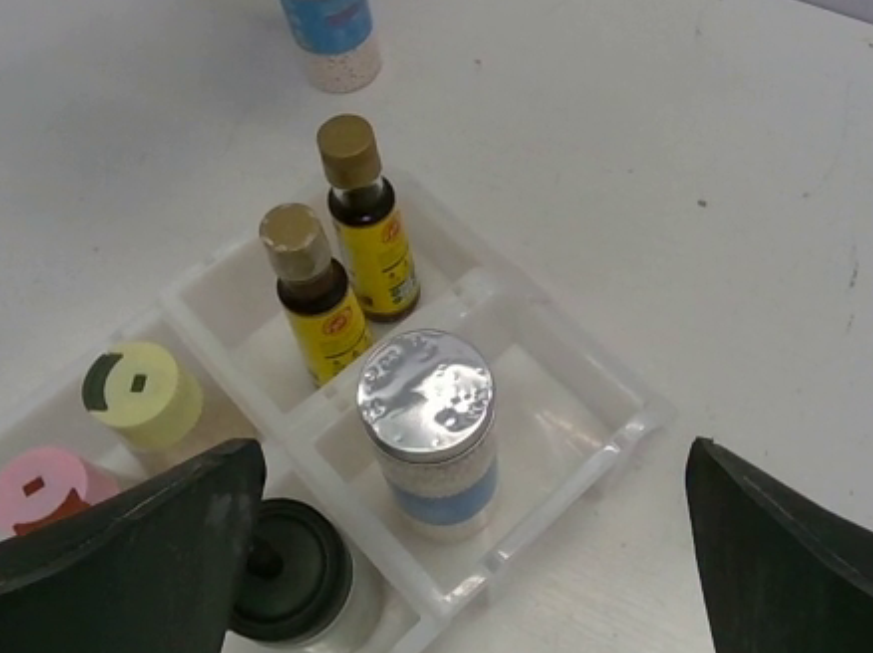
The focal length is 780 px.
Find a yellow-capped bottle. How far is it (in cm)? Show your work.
Pixel: (369, 229)
Edge pixels: (336, 226), (397, 209)
Apparent size = √((397 − 336)² + (226 − 209)²) = 63 px
Physical size ≈ 3.4 cm
Depth = focal length × physical size ÷ apparent size = 780 × 3.4 ÷ 63 = 42.1 cm
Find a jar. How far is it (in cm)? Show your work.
Pixel: (427, 385)
Edge pixels: (370, 437), (494, 434)
Apparent size = √((494 − 370)² + (437 − 434)²) = 124 px
Physical size ≈ 5.1 cm
Depth = focal length × physical size ÷ apparent size = 780 × 5.1 ÷ 124 = 32.1 cm
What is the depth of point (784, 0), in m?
0.619
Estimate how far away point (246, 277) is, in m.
0.460
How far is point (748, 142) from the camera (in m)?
0.563
